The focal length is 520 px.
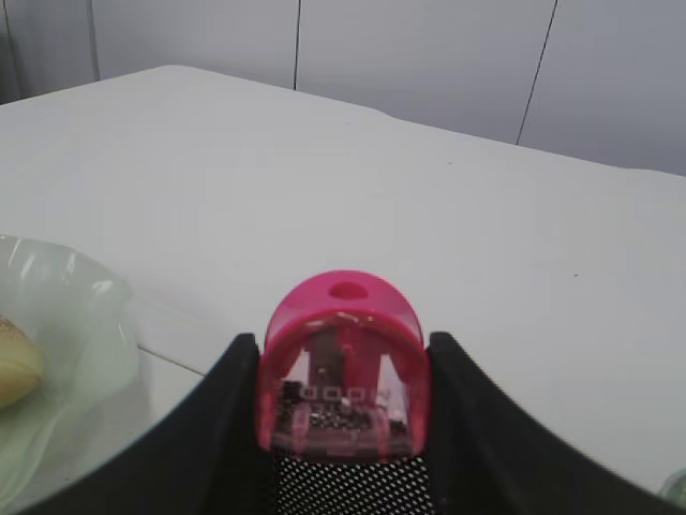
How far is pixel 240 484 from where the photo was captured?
91mm

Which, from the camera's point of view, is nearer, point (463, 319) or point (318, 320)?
point (318, 320)

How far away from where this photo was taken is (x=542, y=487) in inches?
2.52

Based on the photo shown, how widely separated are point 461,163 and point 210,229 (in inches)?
14.04

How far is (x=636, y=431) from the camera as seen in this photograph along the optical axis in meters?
0.316

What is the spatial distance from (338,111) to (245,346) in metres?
0.779

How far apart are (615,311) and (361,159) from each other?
1.155 feet

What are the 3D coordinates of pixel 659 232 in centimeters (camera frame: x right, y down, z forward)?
(33.2, -0.5, 56.0)

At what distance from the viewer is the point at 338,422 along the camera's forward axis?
0.327 feet

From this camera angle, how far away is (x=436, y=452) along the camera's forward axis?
10.1cm

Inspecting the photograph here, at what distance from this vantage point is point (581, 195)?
62.7cm

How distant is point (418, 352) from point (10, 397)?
0.254m

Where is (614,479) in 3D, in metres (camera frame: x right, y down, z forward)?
(0.034, 0.030, 0.066)

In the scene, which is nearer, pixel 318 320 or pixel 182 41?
pixel 318 320

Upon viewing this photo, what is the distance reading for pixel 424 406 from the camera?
102 mm

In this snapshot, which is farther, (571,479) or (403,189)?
(403,189)

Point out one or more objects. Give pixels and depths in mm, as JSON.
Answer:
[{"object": "pink pencil sharpener", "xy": [345, 364], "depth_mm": 100}]

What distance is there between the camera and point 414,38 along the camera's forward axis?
870mm
